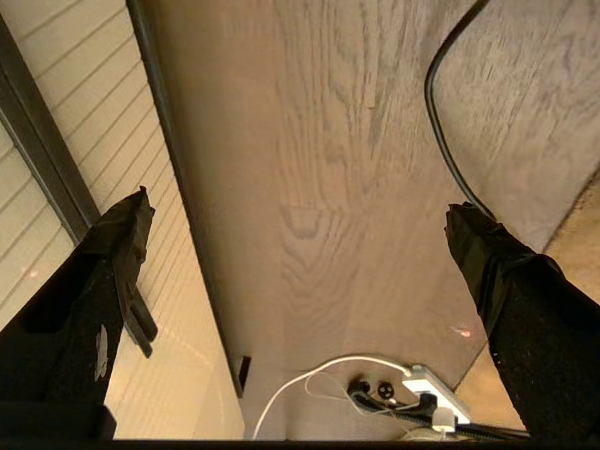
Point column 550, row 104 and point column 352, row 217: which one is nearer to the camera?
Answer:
Point column 550, row 104
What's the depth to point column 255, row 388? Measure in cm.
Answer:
About 106.5 centimeters
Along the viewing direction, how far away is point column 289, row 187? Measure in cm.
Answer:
About 54.2 centimeters
